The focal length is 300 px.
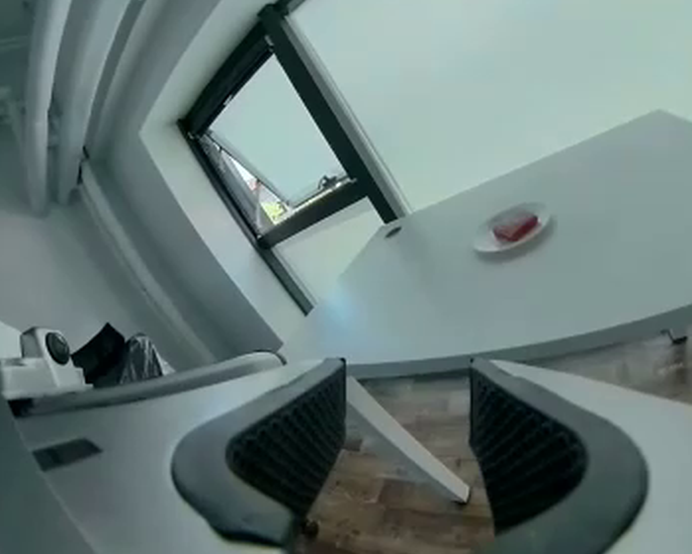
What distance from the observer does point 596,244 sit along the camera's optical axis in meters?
0.295

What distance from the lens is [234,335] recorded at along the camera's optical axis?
210.9cm

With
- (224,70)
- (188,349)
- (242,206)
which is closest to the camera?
(224,70)

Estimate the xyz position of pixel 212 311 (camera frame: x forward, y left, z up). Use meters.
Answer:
(2.064, 0.915, -0.255)

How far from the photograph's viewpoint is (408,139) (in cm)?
108.7

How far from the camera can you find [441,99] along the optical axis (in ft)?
3.034

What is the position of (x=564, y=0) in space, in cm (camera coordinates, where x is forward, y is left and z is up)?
(51.8, -66.5, 84.5)

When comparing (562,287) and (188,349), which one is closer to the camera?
(562,287)

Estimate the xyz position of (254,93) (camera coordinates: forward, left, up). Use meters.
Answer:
(1.298, 0.490, 0.876)

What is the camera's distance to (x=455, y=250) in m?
0.532

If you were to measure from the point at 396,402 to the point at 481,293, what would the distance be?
1115mm

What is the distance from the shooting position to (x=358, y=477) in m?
1.137

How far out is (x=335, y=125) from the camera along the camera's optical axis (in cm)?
111.2

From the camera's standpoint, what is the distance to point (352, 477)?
1156 millimetres

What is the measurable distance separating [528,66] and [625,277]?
35.51 inches

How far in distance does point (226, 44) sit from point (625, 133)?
150.2 cm

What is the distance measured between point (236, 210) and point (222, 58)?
830mm

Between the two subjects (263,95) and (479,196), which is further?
(263,95)

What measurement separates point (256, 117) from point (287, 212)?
0.651 meters

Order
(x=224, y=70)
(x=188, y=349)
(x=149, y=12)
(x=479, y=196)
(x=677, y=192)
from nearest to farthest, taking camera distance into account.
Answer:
(x=677, y=192) → (x=479, y=196) → (x=149, y=12) → (x=224, y=70) → (x=188, y=349)

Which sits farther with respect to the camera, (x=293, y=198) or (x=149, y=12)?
(x=293, y=198)

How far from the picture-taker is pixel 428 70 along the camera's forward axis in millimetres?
880

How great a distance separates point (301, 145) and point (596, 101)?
4.447 ft
